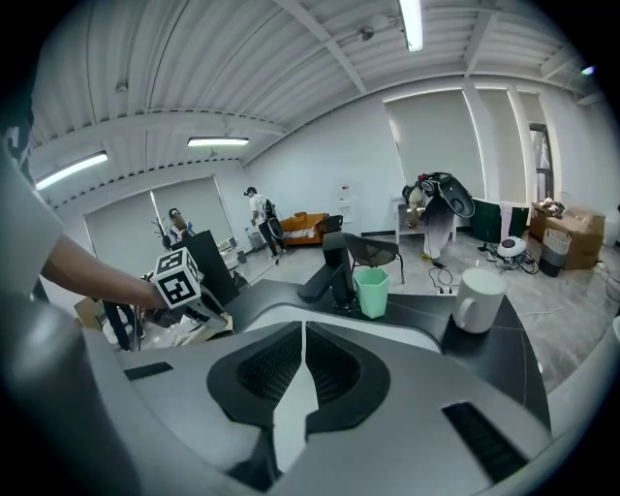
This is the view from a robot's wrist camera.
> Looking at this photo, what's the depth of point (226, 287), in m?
~1.350 metres
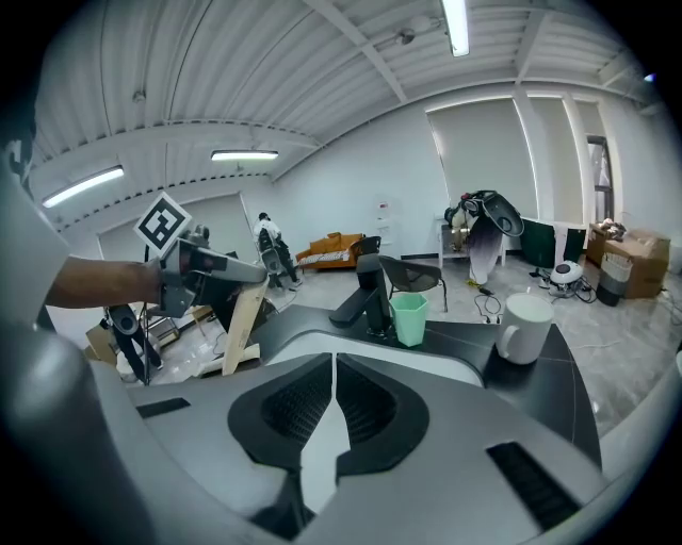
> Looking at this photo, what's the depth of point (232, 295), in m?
~0.243 metres
